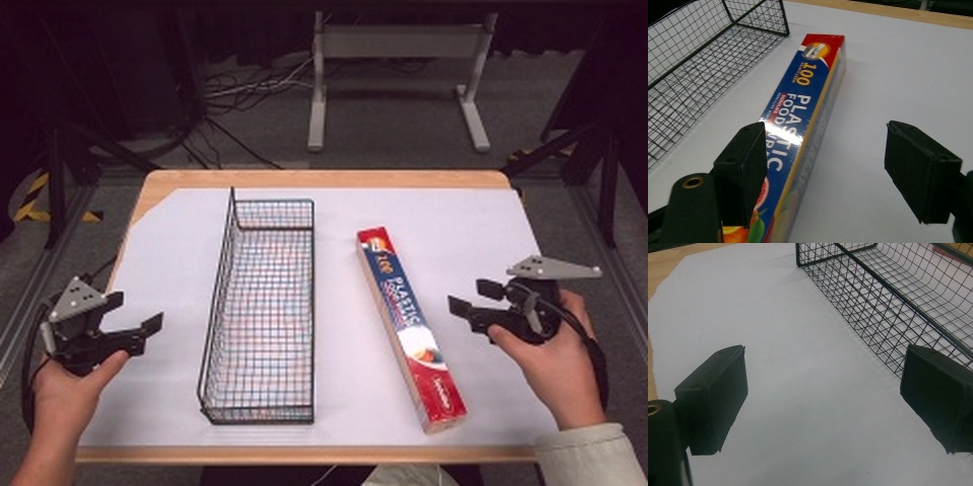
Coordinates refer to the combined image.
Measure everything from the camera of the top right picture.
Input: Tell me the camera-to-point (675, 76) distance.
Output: Depth: 36.2 cm.
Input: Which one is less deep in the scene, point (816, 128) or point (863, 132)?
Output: It's point (816, 128).
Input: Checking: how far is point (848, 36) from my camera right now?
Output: That's 36.9 cm.
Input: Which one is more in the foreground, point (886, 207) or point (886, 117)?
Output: Looks like point (886, 207).
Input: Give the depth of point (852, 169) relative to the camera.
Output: About 22.8 cm from the camera.
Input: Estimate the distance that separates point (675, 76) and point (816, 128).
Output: 28.2 cm or so.
